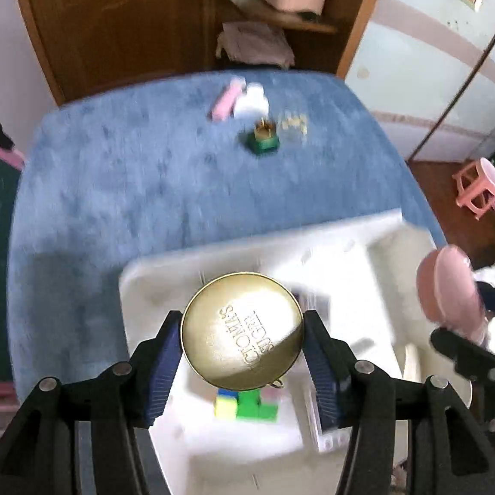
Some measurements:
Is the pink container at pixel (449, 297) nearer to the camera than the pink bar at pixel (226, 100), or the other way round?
pink container
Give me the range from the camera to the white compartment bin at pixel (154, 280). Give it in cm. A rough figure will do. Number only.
23
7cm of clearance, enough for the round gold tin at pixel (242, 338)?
yes
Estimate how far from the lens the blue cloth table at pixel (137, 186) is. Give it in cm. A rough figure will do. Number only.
32
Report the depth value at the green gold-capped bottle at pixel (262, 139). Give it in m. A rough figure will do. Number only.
0.33
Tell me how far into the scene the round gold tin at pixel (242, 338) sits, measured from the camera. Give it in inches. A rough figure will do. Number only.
4
